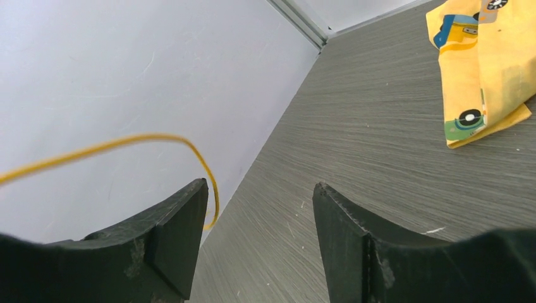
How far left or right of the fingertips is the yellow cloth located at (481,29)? right: 23.3 cm
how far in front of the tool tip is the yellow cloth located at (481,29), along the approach 20.3 cm
